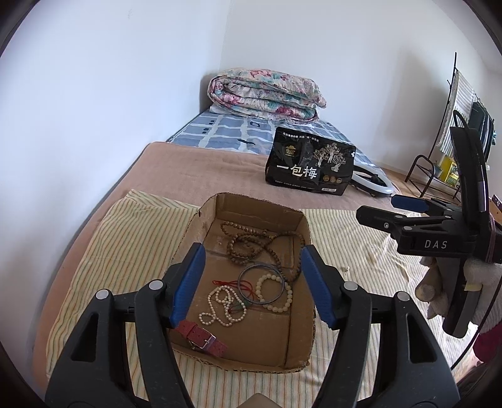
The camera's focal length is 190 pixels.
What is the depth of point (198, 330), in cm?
15.6
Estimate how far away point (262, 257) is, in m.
0.31
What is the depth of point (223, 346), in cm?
15.9
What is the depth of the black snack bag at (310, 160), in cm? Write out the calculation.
True size ≈ 15.1 cm
Edge pixels: (305, 190), (316, 134)
Size in the image = √((316 - 305)² + (190 - 134)²) = 57 px
Depth = focal length × true size / size in the image = 190 × 15.1 / 57 = 50.3 cm
